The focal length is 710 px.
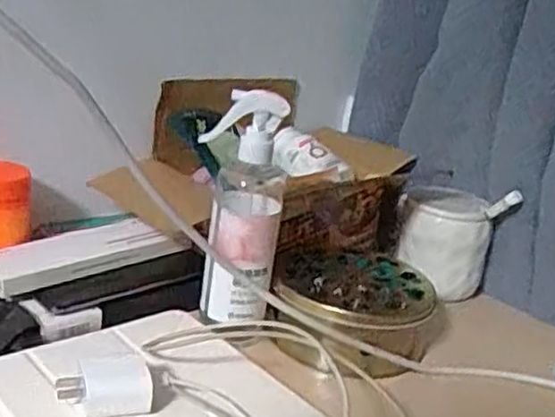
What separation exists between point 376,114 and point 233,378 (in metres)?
0.420

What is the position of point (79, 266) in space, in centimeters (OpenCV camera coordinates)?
(-16.0, 4.7, 56.8)

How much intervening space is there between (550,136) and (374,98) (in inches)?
8.69

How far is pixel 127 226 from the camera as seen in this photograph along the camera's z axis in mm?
628

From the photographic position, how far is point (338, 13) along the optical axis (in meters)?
0.732

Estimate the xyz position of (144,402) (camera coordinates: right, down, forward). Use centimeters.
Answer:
(-8.5, 12.4, 45.0)

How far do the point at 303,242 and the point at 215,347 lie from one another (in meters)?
0.169

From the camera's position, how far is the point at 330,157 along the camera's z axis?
75.0 centimetres

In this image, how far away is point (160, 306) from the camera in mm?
586

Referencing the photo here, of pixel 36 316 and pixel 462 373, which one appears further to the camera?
pixel 462 373

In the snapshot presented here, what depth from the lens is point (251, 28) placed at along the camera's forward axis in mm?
679

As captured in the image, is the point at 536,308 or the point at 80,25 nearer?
the point at 80,25

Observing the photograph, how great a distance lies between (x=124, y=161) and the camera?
2.006ft

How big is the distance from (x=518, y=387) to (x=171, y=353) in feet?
0.917

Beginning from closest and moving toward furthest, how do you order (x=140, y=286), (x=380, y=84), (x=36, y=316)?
(x=36, y=316) < (x=140, y=286) < (x=380, y=84)

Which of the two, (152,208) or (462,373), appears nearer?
(462,373)

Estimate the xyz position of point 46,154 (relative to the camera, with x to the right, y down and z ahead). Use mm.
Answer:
(-194, -45, 588)

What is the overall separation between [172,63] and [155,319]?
0.255m

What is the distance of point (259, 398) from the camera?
1.659 ft

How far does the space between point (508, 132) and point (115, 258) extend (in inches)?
15.32

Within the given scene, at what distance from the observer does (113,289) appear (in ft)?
1.876

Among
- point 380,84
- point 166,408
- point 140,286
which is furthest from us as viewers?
point 380,84

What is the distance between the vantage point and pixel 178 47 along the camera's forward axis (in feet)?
2.161
